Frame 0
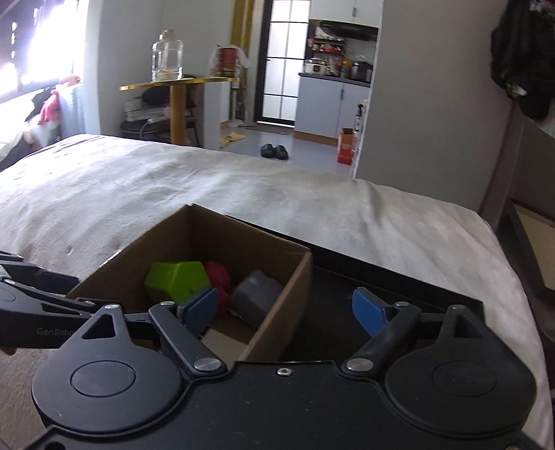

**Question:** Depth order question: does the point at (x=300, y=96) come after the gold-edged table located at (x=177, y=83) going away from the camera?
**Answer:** yep

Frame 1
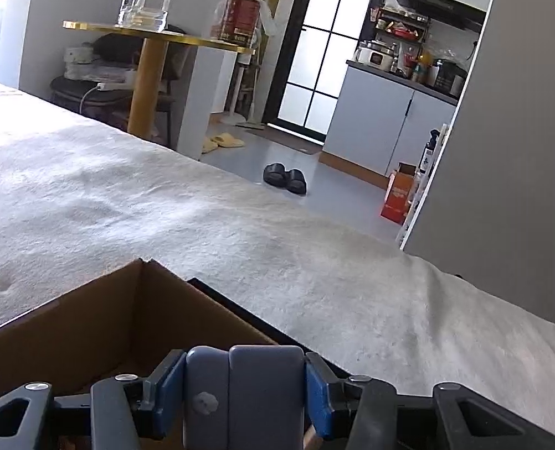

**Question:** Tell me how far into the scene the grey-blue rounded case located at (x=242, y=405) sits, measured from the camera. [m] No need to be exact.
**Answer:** 0.11 metres

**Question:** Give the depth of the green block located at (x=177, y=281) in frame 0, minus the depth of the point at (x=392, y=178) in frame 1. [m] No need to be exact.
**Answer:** -1.90 metres

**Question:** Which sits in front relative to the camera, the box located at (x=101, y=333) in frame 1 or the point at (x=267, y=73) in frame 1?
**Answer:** the box located at (x=101, y=333) in frame 1

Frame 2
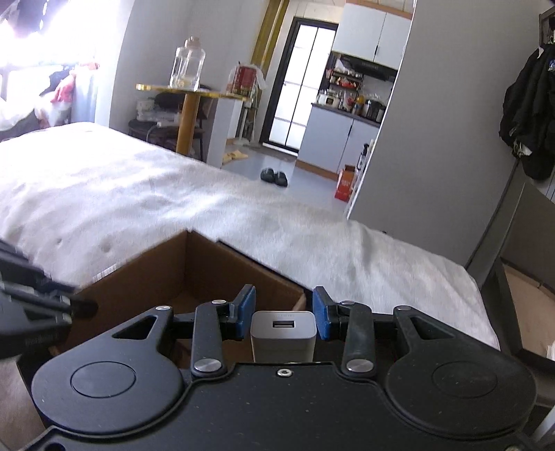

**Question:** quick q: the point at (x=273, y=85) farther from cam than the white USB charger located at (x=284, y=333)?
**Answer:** yep

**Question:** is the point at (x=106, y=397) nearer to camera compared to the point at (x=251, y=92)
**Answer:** yep

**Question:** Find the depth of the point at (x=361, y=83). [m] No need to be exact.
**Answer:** 2.55 metres

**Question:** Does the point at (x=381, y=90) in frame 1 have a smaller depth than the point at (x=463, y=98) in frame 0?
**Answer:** nope

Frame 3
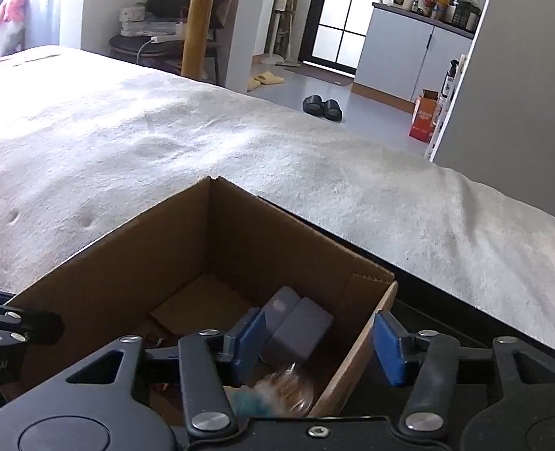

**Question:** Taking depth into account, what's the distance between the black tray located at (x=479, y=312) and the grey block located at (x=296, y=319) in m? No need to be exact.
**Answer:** 0.17 metres

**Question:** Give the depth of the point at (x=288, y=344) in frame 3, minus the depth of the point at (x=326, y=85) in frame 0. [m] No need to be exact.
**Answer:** -2.11 metres

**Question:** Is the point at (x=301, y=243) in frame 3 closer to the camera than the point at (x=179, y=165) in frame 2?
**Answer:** yep

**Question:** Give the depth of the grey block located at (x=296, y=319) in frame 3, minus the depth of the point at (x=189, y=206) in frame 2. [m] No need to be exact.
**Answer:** -0.32 metres

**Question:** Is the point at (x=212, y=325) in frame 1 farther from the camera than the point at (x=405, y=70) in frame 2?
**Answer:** nope

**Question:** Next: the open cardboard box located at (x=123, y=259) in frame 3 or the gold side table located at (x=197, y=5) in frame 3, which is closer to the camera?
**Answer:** the open cardboard box

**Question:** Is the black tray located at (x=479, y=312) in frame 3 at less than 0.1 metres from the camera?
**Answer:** nope

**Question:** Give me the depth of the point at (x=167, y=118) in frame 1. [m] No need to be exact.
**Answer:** 1.74 metres

